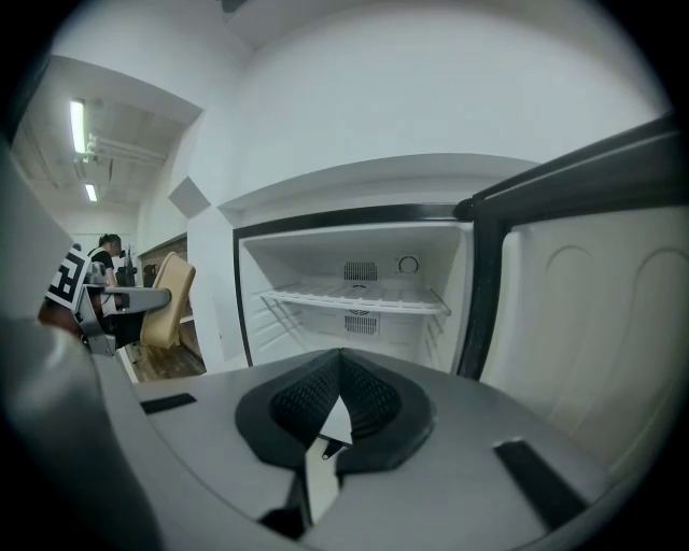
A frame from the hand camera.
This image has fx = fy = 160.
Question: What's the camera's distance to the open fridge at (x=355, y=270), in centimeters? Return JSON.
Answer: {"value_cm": 42.8}

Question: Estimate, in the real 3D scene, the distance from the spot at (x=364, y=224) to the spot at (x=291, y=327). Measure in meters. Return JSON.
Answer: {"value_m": 0.365}

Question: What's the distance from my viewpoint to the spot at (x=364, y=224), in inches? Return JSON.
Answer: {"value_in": 7.8}

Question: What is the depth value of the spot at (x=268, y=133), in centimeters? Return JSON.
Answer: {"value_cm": 54.9}

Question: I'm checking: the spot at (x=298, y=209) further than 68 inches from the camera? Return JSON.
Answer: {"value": false}

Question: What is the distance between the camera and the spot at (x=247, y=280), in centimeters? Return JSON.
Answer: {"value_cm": 30.4}

